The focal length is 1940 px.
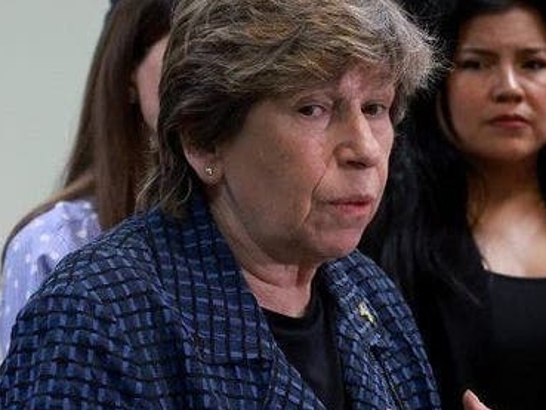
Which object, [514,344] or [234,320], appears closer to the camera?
[234,320]

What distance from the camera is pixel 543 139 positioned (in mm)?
2653

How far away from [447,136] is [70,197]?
21.2 inches

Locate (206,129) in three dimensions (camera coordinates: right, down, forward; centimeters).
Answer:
(-6, -6, 162)

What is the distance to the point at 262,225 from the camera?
161 cm

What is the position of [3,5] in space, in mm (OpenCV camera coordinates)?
(-689, -513, 5043)

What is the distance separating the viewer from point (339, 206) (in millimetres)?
1596

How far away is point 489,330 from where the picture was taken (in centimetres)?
249

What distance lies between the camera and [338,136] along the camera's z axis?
1.60m

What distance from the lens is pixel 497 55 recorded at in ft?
8.65

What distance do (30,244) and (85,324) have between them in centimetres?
87

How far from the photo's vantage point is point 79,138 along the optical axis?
99.3 inches

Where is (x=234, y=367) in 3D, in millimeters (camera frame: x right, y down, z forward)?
(-30, 128, 1547)

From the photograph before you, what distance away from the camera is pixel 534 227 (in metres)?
2.64

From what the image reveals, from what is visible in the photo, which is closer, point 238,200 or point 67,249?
point 238,200

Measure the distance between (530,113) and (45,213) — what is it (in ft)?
2.22

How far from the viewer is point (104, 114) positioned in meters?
2.44

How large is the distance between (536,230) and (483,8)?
31 cm

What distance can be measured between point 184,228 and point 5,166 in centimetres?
352

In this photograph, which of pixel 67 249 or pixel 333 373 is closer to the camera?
pixel 333 373

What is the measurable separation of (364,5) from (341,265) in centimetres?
28
